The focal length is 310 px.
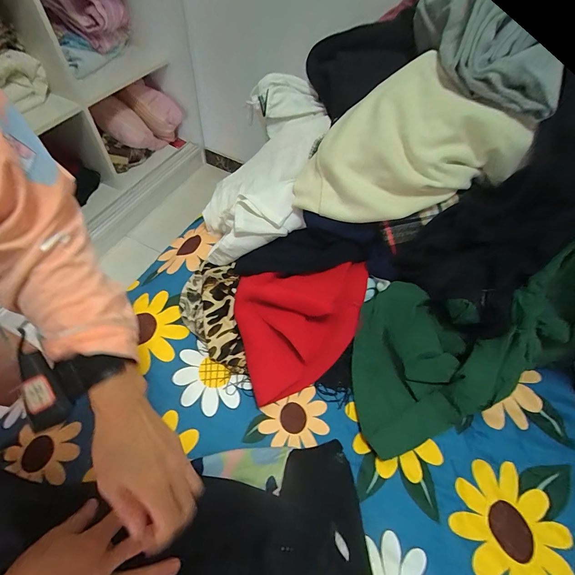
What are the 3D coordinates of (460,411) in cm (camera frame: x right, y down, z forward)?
(25.3, 18.2, 45.7)

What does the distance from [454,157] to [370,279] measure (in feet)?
0.731

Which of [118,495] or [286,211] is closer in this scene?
[118,495]

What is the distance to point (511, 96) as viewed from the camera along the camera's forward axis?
0.417 m

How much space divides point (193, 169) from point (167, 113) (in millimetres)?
288

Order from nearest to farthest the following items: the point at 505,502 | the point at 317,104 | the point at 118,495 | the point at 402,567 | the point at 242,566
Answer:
1. the point at 118,495
2. the point at 242,566
3. the point at 402,567
4. the point at 505,502
5. the point at 317,104

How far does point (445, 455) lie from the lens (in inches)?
18.10

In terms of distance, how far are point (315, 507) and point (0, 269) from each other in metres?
0.402

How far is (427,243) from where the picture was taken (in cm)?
47.9

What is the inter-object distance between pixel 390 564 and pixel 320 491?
132 millimetres

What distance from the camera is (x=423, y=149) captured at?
1.505 feet

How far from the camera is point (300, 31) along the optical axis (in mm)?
548

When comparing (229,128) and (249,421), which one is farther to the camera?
(229,128)

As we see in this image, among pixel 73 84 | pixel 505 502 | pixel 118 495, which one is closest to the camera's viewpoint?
pixel 118 495

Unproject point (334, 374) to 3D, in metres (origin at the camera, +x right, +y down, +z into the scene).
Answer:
(0.076, 0.141, 0.507)

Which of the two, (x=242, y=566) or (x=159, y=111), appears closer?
(x=242, y=566)

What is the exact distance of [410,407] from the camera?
0.476m

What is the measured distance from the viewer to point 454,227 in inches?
18.82

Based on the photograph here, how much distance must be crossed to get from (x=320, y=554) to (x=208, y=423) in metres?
0.217

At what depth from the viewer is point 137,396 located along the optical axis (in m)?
0.315

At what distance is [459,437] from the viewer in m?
0.471

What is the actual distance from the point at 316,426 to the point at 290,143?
1.631 ft

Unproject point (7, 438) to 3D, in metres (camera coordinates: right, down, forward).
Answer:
(-0.413, 0.223, 0.460)
